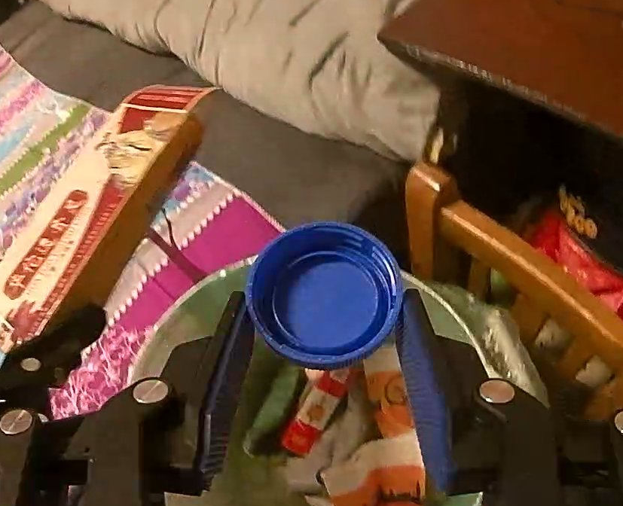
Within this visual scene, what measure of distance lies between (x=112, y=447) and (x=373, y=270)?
8.2cm

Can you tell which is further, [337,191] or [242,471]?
[337,191]

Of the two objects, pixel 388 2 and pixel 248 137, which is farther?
pixel 248 137

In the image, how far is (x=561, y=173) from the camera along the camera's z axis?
0.466 meters

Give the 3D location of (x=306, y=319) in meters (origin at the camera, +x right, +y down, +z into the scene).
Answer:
(-0.001, 0.018, 0.126)

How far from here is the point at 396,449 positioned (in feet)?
1.055

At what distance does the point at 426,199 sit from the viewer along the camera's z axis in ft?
1.102

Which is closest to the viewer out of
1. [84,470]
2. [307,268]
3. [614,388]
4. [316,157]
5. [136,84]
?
[84,470]

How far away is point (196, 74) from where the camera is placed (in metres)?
0.602

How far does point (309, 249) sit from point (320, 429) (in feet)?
0.819

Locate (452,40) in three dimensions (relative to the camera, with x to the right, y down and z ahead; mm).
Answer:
(117, -174, 342)

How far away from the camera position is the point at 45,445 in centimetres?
7.0

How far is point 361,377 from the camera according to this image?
34.5cm

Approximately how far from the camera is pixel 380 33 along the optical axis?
369mm

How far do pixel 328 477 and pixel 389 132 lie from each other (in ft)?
0.983

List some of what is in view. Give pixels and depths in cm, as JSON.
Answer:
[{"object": "wooden chair", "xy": [536, 291], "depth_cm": 30.0}, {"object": "blue bottle cap", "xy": [325, 294], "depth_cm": 12.8}]

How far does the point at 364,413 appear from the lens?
34.0 centimetres

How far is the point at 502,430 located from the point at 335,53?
1.320ft
